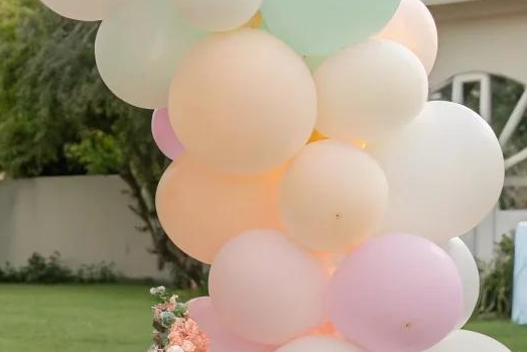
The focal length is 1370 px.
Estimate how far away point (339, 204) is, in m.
3.76
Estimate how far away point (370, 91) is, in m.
3.86
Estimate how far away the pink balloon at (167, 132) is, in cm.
440.2
